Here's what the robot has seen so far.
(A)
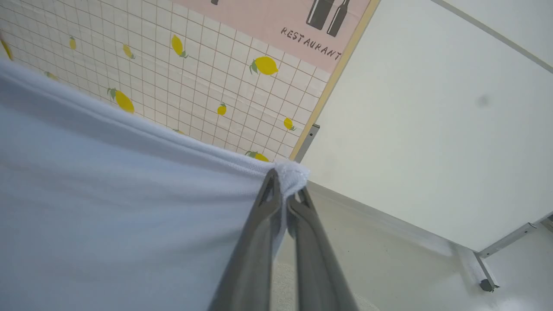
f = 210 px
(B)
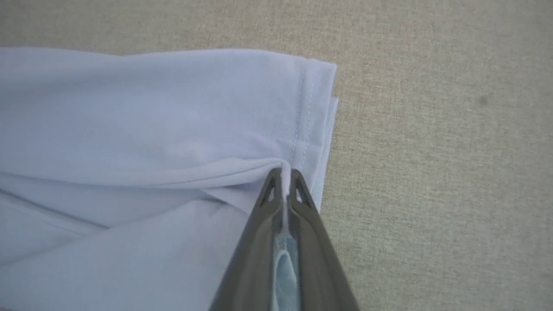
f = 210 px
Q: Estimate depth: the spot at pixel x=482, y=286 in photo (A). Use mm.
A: 1039 millimetres
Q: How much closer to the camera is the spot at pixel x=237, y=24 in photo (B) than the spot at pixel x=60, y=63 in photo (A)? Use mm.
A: 628 millimetres
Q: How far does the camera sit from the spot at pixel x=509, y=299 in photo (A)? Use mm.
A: 1009 millimetres
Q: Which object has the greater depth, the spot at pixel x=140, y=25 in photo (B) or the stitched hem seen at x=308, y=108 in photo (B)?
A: The spot at pixel x=140, y=25 in photo (B)
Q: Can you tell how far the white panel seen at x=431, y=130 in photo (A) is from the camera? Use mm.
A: 804 millimetres
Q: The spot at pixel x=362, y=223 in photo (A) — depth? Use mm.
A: 1109 millimetres
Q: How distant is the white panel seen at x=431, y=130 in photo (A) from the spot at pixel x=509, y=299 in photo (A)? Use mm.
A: 1046 millimetres
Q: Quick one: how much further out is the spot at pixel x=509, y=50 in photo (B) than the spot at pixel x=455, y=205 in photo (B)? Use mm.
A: 24 millimetres
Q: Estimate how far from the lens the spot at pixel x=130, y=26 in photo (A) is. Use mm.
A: 649 millimetres
